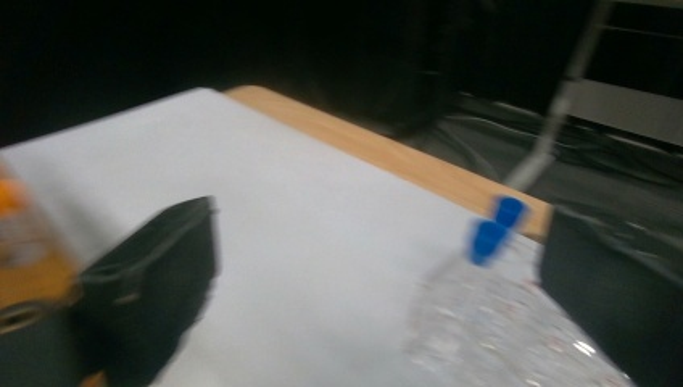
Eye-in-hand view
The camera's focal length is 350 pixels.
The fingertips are 155 millimeters off the table.
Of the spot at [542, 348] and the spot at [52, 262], the spot at [52, 262] is higher.
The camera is 229 millimeters above the table.
